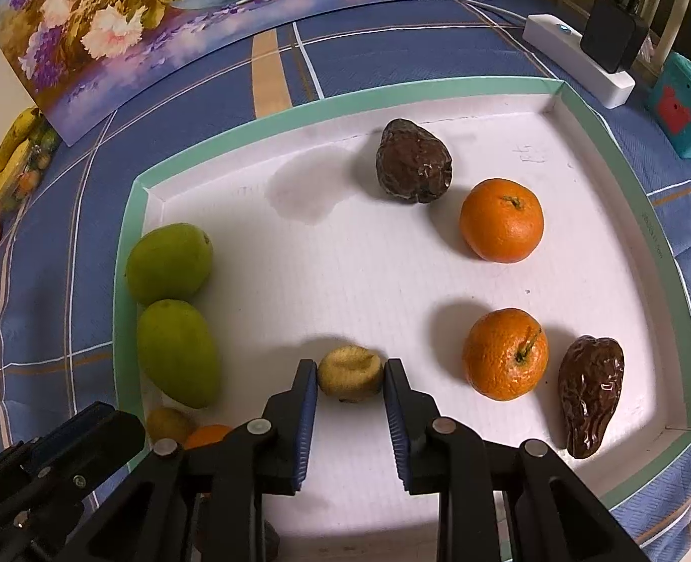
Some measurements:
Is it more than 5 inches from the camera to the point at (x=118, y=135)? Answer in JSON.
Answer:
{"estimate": true}
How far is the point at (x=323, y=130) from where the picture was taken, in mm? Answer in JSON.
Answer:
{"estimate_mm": 165}
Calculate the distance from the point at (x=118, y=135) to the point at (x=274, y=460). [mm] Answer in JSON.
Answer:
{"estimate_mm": 336}
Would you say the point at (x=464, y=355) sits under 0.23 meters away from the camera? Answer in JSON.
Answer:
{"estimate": true}
